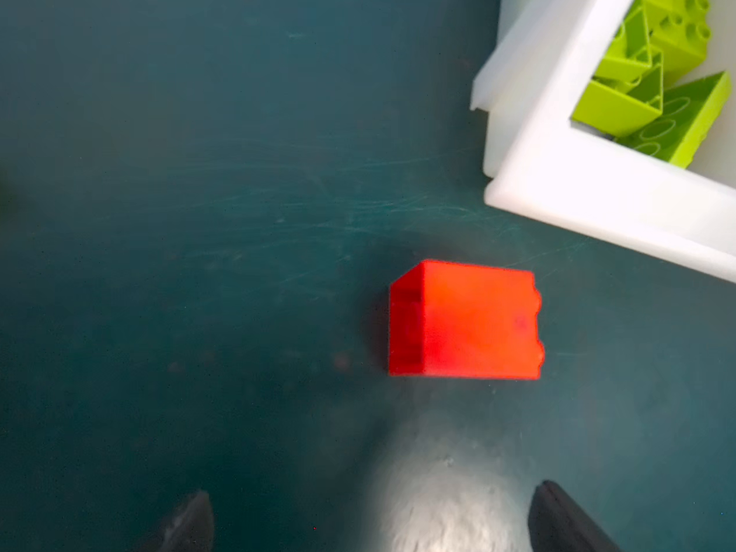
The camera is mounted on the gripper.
Question: If a strip of tape covers one side edge of the picture far enough to hide the lime green lego @ (615, 110) but not the smooth-faced red block @ (463, 312), which edge is it on: right or left?
Answer: right

Question: With scissors working up from the picture's bottom, which of the smooth-faced red block @ (463, 312) or the lime green lego @ (615, 110) do they reach first?
Answer: the smooth-faced red block

Question: I want to add a text label beside the lime green lego @ (615, 110) on its side away from the gripper. Should it go to the right or left of the lime green lego @ (615, 110)?
Answer: right

Question: A curtain is lowered over the photo from its top edge. Which of the lime green lego @ (615, 110) or the smooth-faced red block @ (463, 312) gets covered first?
Answer: the lime green lego

